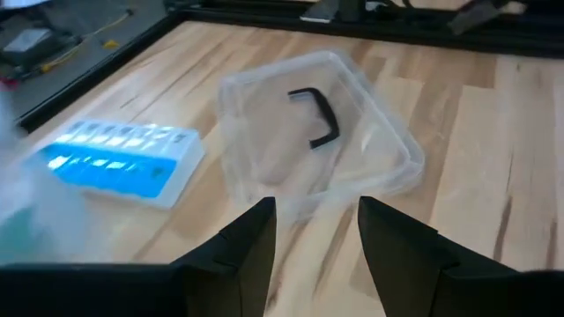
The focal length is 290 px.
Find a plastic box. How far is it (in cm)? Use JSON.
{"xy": [285, 168], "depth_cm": 30.3}
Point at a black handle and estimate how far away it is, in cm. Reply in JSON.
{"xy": [322, 102], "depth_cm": 35.2}
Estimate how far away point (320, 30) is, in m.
0.47
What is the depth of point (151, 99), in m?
0.43
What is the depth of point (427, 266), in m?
0.06
